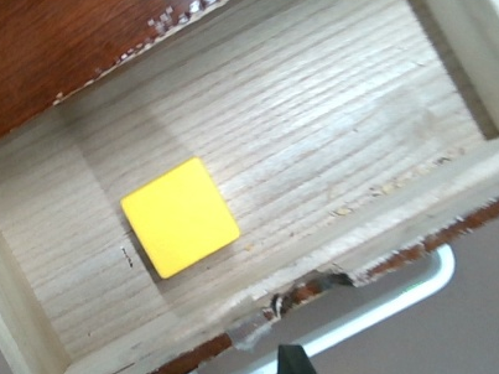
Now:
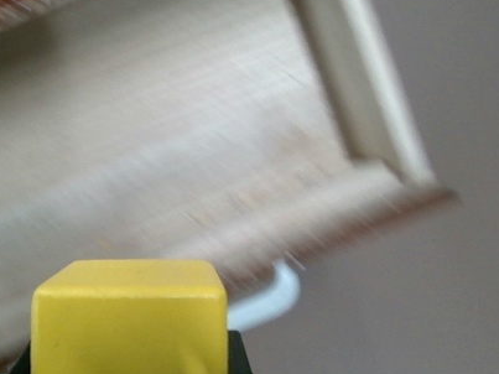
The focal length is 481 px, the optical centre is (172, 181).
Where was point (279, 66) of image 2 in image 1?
[402, 54]
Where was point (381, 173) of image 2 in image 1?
out of view
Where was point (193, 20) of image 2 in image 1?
[313, 23]
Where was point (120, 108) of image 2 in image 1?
[253, 114]
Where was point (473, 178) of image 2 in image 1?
out of view
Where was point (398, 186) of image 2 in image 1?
out of view
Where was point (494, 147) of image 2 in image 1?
out of view
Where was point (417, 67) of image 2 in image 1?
out of view
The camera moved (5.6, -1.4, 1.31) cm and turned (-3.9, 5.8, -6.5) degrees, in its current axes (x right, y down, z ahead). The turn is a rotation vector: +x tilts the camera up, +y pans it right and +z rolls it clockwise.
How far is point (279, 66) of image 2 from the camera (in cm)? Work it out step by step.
Match in image 1: (402, 54)
Lens distortion: small
Without the rotation = (402, 54) rotated by (3.9, -5.8, 6.5) degrees = (363, 48)
Shift in x = 363 - 279 = 84 px
Pixels from centre = 363 - 172 = 191 px
Depth = (focal length * move right - pixels from centre * move ahead) / shift = (481 * 5.6 - 191 * 1.31) / 84 = (2693.6 - 250.21) / 84 = 2443.39 / 84 = 29.1 cm
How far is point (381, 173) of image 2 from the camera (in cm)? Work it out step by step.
Match in image 1: out of view, so can't triangulate
Depth by eye ~ 25.6 cm
